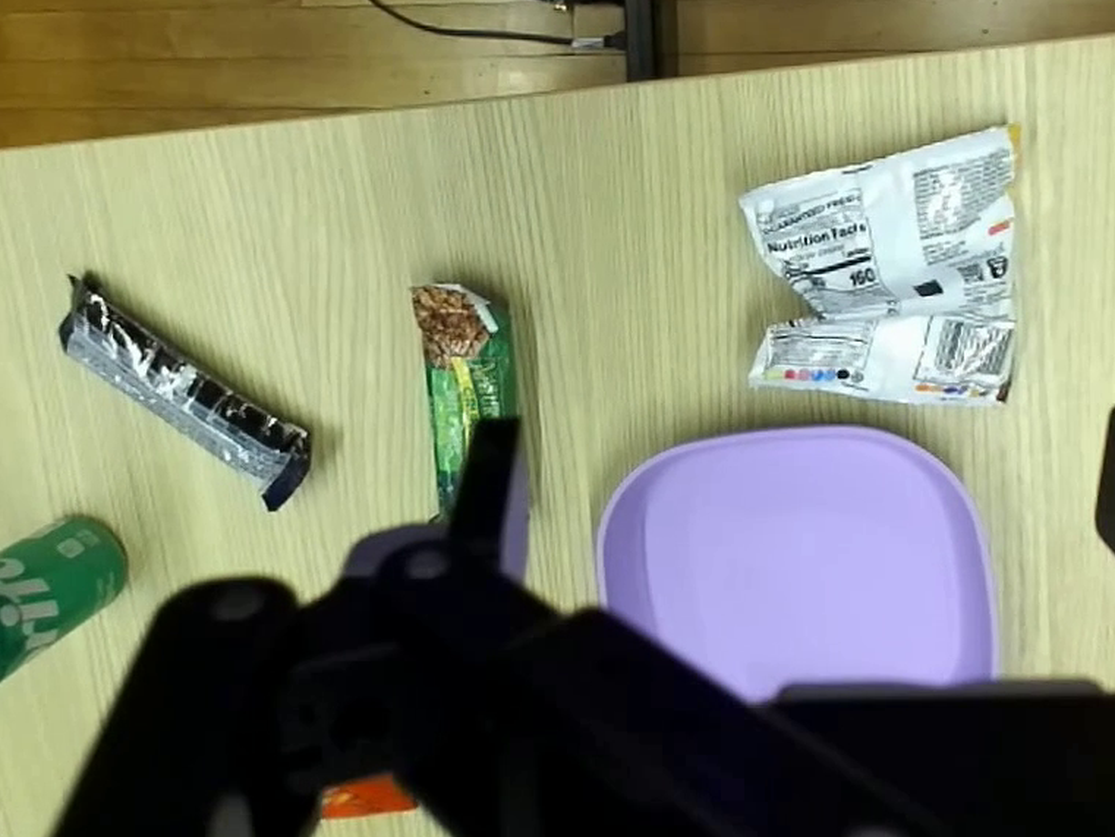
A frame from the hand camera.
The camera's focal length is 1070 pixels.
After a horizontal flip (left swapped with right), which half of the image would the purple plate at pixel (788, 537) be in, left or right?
left

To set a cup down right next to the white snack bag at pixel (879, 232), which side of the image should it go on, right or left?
right

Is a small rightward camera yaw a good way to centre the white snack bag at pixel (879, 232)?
yes

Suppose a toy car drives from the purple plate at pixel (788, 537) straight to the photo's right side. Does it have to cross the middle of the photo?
no

